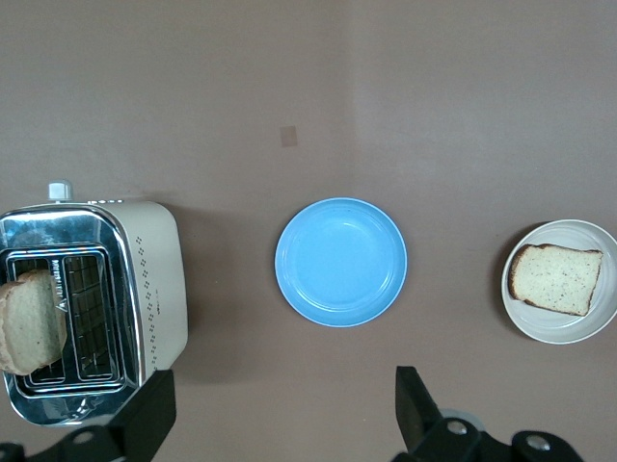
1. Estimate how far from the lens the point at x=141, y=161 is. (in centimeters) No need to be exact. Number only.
56
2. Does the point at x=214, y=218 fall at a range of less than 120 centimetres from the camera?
yes
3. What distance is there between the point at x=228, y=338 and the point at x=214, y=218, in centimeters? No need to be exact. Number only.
19
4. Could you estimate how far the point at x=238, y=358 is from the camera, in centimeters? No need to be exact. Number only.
60
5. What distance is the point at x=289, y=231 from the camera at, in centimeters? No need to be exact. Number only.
56
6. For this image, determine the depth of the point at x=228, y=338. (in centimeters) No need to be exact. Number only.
59
